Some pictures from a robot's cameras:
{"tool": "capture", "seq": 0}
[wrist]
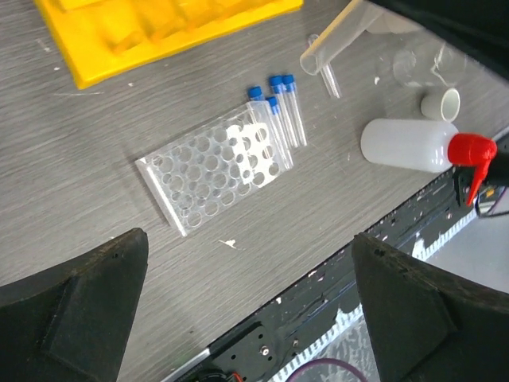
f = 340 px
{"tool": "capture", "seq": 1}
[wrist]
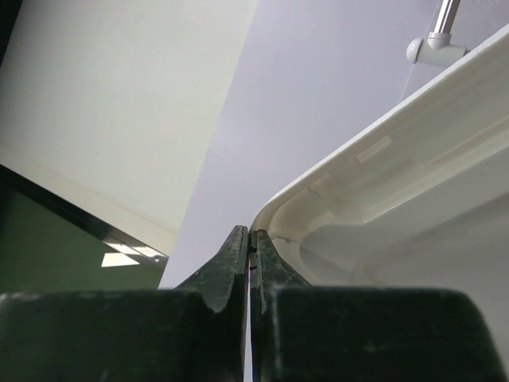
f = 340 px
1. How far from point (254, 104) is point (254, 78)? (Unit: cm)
6.1 cm
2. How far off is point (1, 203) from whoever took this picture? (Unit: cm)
142.6 cm
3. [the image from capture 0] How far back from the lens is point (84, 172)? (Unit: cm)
29.0 cm
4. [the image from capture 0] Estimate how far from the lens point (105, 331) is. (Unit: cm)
10.5 cm
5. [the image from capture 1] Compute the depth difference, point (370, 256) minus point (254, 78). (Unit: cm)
-57.5 cm
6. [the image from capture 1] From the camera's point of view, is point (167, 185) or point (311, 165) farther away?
point (167, 185)
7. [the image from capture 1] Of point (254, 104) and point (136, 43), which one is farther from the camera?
point (136, 43)
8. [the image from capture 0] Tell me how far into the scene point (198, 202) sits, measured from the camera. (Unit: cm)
33.3 cm
